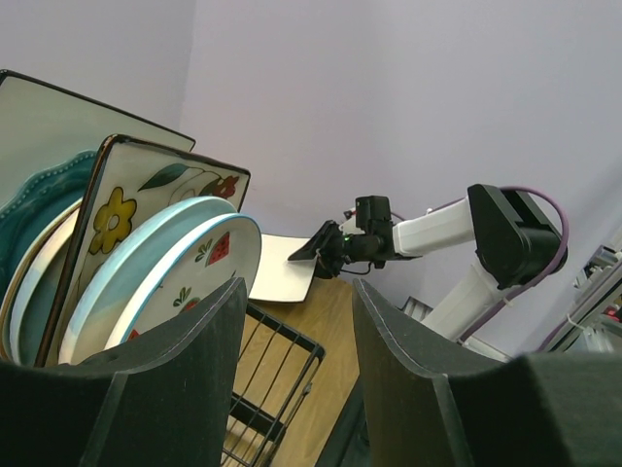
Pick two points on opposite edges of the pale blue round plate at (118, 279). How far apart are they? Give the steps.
Actual size ~ 14.0 cm
Opposite edges: (60, 348), (207, 197)
Apparent size = sqrt((207 - 60)**2 + (348 - 197)**2) = 211 px
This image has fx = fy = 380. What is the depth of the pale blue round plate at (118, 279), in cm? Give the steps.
Distance = focal length * actual size / apparent size = 380 * 14.0 / 211 = 25.2 cm
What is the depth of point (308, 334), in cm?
75.7
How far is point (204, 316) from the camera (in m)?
0.101
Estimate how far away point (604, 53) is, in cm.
63.7
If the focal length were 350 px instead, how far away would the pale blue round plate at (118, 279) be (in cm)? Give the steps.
Distance = focal length * actual size / apparent size = 350 * 14.0 / 211 = 23.2 cm
